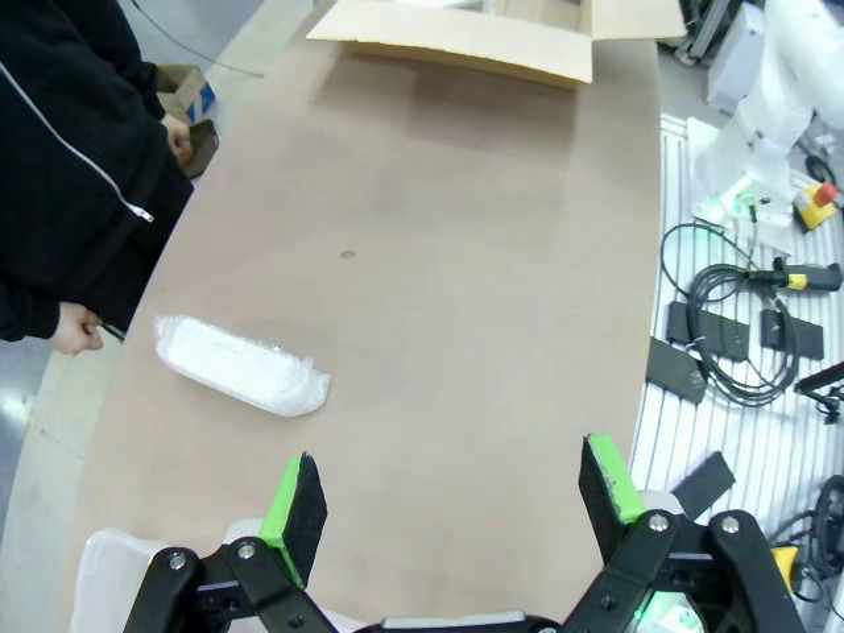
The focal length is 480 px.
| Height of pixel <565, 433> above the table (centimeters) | 0.0 |
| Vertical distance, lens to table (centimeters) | 48.6 |
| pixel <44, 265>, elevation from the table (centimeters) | 5.8 |
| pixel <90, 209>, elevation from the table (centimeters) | 5.7 |
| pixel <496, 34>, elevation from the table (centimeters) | 11.8 |
